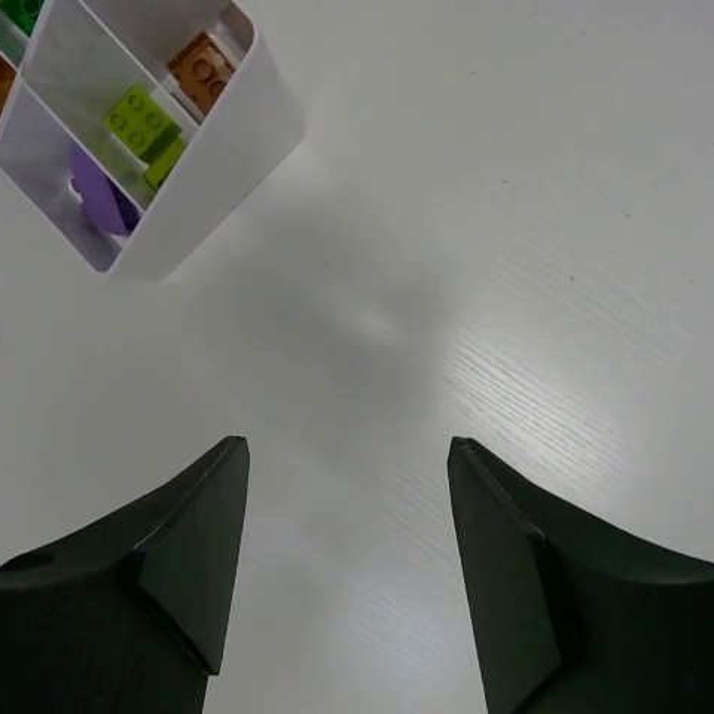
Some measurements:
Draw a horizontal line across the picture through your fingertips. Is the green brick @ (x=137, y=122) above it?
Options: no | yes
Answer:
yes
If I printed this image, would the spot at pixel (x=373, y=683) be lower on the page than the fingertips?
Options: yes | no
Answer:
yes
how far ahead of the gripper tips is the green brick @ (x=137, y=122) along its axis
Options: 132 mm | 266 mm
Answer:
266 mm
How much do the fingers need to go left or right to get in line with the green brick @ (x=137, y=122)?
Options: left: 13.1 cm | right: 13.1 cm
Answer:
left: 13.1 cm
